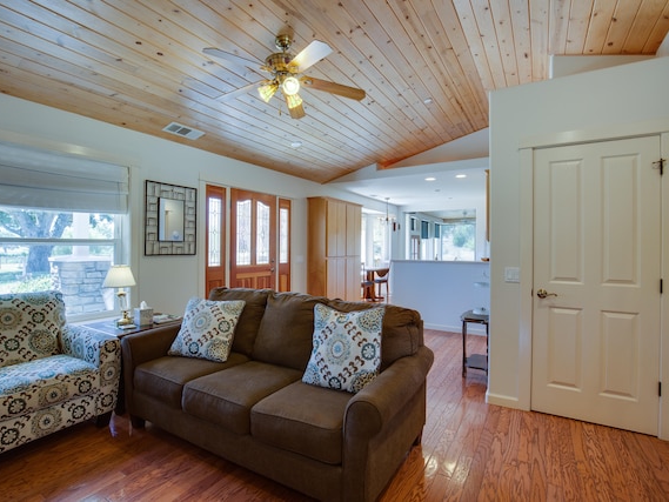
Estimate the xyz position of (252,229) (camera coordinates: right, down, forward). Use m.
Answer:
(-1.16, -0.30, 5.00)

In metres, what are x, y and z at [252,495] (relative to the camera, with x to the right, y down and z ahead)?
(-0.41, 1.21, 1.77)

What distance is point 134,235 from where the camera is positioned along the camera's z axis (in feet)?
11.6

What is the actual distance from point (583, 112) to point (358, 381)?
2.38 metres

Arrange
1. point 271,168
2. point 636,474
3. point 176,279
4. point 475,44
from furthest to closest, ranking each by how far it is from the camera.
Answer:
point 271,168, point 176,279, point 475,44, point 636,474

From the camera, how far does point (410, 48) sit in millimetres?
2949

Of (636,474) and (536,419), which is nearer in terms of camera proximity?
(636,474)

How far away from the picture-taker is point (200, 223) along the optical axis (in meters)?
4.22

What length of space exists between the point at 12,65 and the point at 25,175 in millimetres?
817

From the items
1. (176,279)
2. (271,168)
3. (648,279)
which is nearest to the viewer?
(648,279)

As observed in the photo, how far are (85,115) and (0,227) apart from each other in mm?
1154

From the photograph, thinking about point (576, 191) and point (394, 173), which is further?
point (394, 173)

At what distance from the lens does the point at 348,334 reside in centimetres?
201

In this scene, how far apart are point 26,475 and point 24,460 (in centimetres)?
18

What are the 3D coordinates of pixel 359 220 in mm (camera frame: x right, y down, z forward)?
(478, -599, 7022)

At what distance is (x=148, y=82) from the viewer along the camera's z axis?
114 inches

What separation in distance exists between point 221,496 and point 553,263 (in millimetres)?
2553

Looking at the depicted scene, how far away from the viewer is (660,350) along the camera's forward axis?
7.56ft

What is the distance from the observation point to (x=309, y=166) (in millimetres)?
5429

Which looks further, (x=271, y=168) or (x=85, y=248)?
(x=271, y=168)

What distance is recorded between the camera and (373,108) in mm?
3960

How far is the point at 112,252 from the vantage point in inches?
137

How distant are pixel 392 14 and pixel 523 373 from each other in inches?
109
